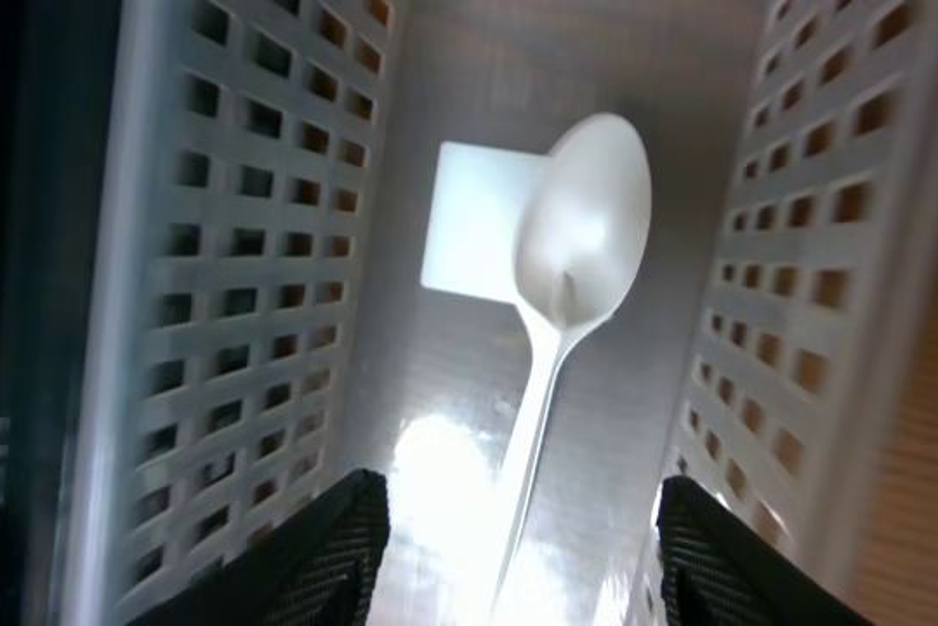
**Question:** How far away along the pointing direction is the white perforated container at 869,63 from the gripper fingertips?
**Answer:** 1.2 inches

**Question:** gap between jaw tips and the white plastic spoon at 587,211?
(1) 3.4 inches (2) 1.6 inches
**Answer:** (1) 3.4 inches

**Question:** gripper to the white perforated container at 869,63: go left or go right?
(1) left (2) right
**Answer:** (2) right

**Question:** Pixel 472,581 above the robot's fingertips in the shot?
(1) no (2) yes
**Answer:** (1) no

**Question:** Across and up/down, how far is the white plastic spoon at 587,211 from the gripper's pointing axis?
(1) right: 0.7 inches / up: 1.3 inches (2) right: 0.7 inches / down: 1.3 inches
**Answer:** (1) right: 0.7 inches / up: 1.3 inches

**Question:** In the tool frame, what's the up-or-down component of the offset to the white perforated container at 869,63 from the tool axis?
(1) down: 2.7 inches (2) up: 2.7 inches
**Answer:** (2) up: 2.7 inches

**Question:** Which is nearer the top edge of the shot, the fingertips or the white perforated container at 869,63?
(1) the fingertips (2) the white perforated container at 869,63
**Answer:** (2) the white perforated container at 869,63

